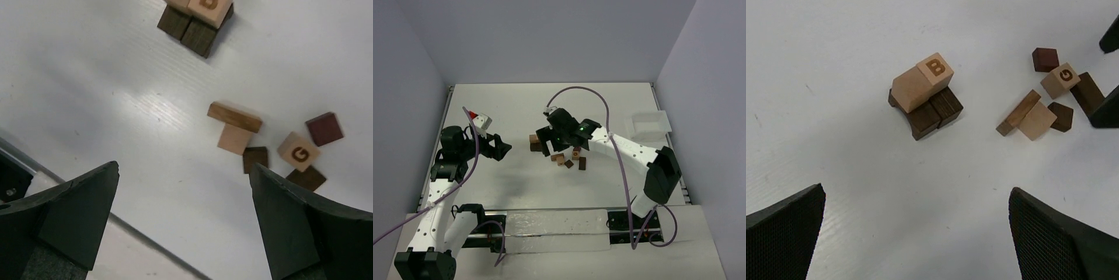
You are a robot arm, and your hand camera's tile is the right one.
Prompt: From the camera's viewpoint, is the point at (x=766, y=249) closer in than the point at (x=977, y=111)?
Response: yes

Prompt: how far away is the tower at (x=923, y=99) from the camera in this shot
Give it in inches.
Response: about 13.6 in

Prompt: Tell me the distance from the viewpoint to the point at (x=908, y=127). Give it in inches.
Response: about 14.7 in

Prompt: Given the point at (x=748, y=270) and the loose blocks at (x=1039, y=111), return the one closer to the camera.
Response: the point at (x=748, y=270)

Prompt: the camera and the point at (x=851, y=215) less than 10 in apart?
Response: no

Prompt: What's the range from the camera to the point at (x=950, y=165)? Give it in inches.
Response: about 14.5 in

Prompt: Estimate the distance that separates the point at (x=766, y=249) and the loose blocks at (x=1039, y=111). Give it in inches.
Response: about 13.6 in

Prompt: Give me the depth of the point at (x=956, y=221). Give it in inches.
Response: about 13.7 in

